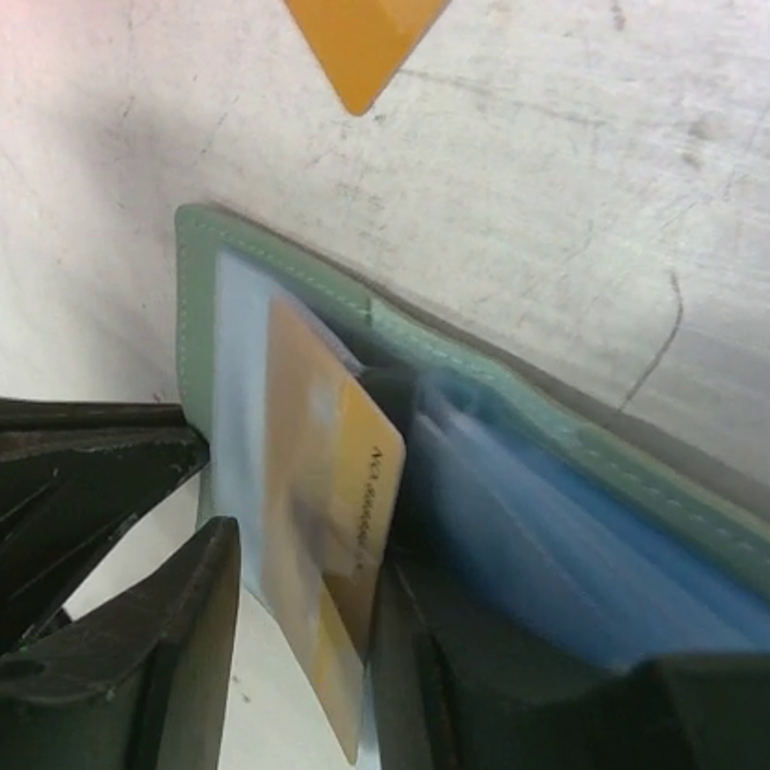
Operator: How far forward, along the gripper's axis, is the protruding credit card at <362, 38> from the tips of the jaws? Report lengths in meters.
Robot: approximately 0.036 m
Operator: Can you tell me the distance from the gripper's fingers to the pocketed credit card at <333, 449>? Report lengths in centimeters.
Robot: approximately 2.8 cm
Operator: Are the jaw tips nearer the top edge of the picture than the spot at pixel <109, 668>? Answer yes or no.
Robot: yes
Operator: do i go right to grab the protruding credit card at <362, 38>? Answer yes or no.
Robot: yes
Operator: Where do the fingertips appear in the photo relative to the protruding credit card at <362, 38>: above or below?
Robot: below
